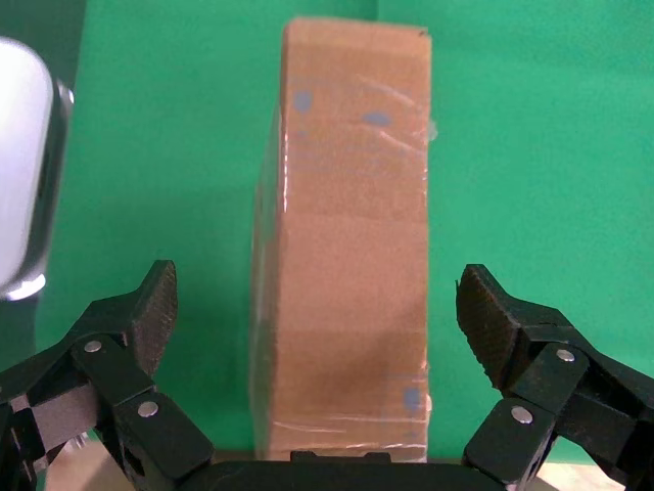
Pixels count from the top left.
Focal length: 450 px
1. What's the straight distance from pixel 511,113 over to pixel 527,84 (inches)? Answer in a sentence.
My estimate is 1.2 in.
2. Where along the depth axis is pixel 527,84, counting from the camera (inches)? Tell me briefly.
About 15.1 in from the camera.
3. From the camera's point of view, is pixel 505,141 more than 30 in away? Answer yes or no.
no
4. Does pixel 511,183 fall at a range of less than 40 in from the camera? Answer yes or no.
yes
5. Is pixel 498,176 more than 20 in from where the picture was taken? Answer yes or no.
no
6. Determine the distance from pixel 505,141 to pixel 219,130. (Unit: inches) Answer in a sentence.
It's about 9.0 in.
7. What's the z-distance of pixel 482,160 from the camera (inches)? Answer in a sentence.
It's about 14.5 in away.
8. From this vantage point, how far off is pixel 511,113 (inches)? Tell me briefly.
About 14.9 in.
